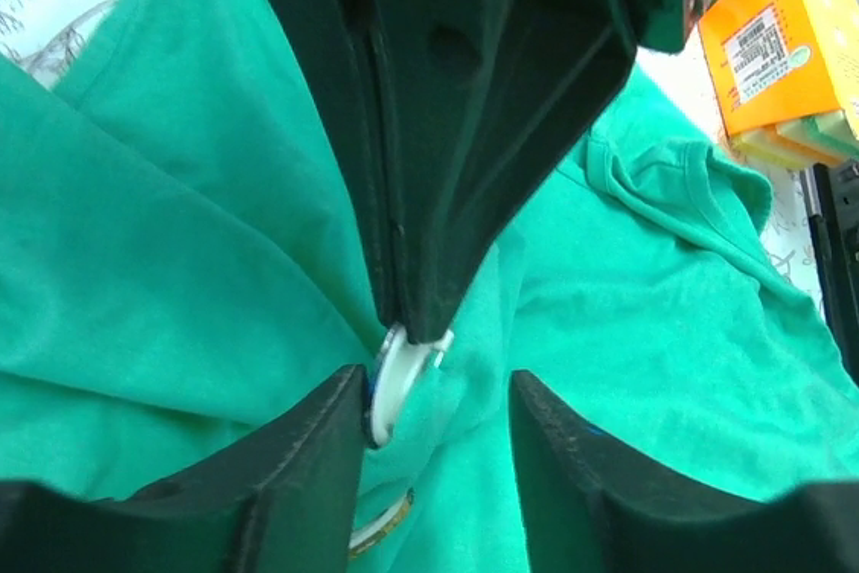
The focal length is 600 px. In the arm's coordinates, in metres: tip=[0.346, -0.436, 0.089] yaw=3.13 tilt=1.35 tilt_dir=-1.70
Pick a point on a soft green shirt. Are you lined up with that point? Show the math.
Soft green shirt: pixel (168, 285)
Going straight down, the gripper lands at: (436, 379)
Error right in the image ≈ -0.064 m
Error up in the image ≈ 0.026 m
Image right, in the arm's axes = (cos(yaw), sin(yaw)) = (cos(3.13), sin(3.13)) = (-1.000, 0.012)
Image up, in the arm's axes = (-sin(yaw), cos(yaw)) = (-0.012, -1.000)
Move = error right × image right + error up × image up = -0.064 × (-1.000, 0.012) + 0.026 × (-0.012, -1.000) = (0.064, -0.027) m
Goal = tip + move = (0.346, -0.436) + (0.064, -0.027) = (0.410, -0.463) m
Length of the move = √(0.064² + (-0.027)²) = 0.069 m
Lined up (within 0.02 m)? 0.069 ≥ 0.02, so no
